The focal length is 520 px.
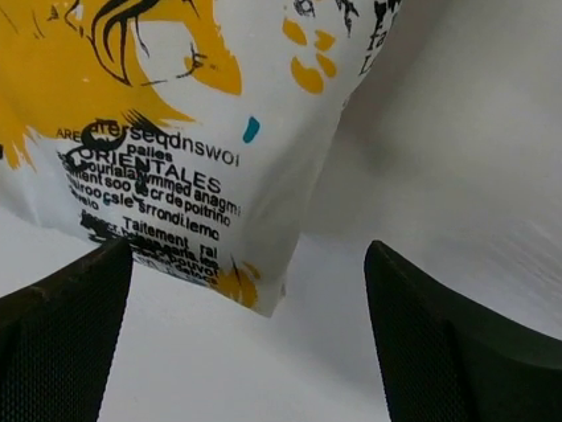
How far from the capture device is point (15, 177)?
177mm

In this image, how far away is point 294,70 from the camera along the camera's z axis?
119 millimetres

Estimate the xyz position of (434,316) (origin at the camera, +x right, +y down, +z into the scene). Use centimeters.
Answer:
(2.7, 1.8, 9.2)

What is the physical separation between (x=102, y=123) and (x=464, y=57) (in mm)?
106

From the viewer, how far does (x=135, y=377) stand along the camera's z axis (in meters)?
0.240

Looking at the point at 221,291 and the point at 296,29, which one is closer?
the point at 296,29

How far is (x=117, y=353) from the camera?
0.238m

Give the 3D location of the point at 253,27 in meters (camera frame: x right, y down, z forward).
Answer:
(-0.006, -0.042, 0.118)

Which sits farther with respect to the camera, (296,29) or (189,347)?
(189,347)

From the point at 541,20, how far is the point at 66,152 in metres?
0.140

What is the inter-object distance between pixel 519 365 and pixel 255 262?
9.2 cm

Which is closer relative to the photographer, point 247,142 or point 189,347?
point 247,142

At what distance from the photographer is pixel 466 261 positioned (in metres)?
0.172

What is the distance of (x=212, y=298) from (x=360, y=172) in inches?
3.19

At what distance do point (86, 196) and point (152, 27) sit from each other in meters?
0.056

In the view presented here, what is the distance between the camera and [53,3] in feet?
0.436

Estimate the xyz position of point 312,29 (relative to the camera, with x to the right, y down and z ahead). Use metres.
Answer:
(0.007, -0.040, 0.114)

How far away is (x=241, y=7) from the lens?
0.383ft

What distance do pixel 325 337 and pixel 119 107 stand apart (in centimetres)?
11.5

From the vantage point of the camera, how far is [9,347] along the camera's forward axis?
0.267ft

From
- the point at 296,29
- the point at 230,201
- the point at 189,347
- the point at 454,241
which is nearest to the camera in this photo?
the point at 296,29

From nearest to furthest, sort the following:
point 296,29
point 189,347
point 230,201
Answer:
point 296,29, point 230,201, point 189,347

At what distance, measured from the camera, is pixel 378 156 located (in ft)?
0.557
